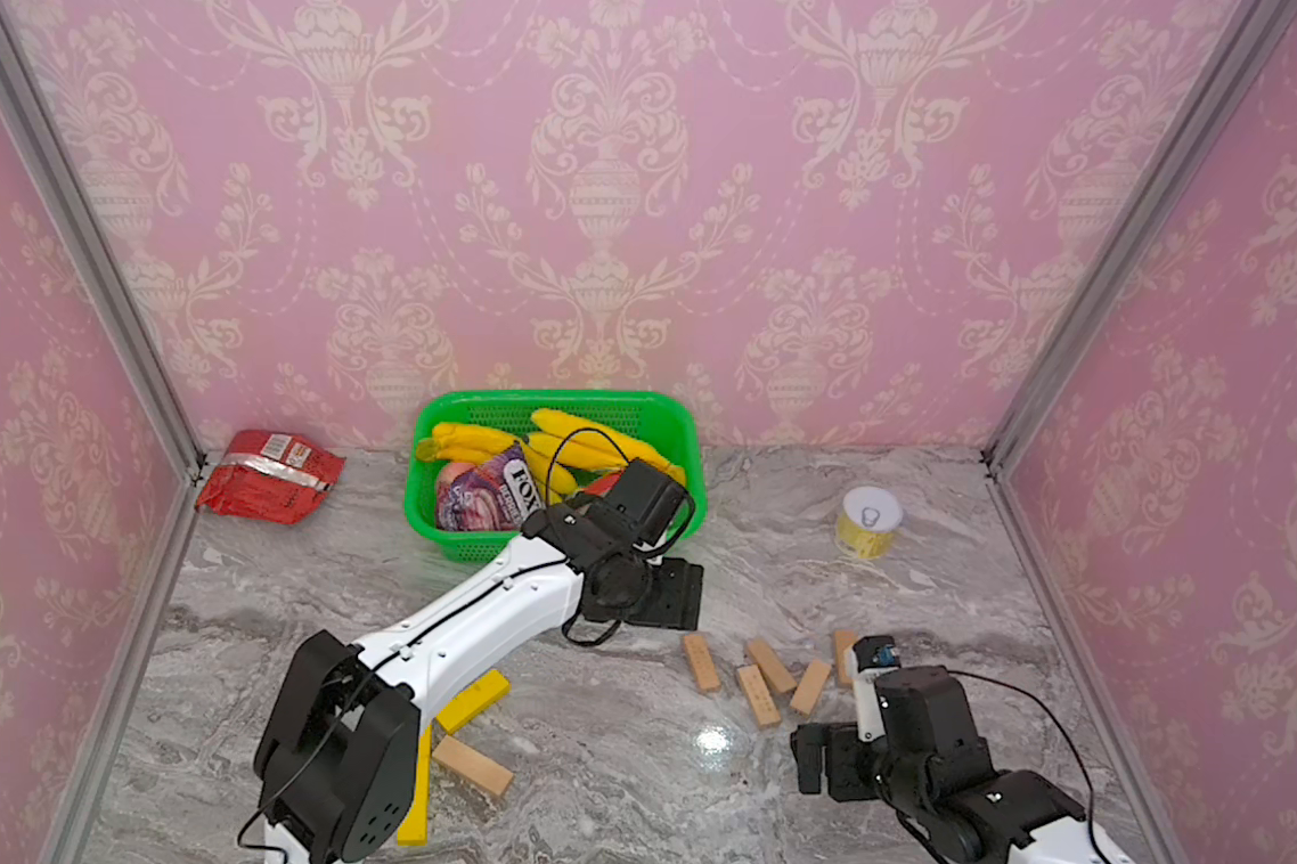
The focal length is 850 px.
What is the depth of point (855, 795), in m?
0.770
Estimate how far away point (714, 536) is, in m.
1.143
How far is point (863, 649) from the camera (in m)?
0.784
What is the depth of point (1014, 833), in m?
0.573
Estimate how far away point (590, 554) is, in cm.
64.4
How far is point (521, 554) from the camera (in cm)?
63.2
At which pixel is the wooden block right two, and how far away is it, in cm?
(775, 673), 99.5 cm
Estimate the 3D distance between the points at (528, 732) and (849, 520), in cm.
49.4
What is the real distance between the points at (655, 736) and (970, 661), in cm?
39.8
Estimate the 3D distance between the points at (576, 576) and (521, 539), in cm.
5.2
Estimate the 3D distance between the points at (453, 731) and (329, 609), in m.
0.238
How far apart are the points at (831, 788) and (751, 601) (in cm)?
33.8
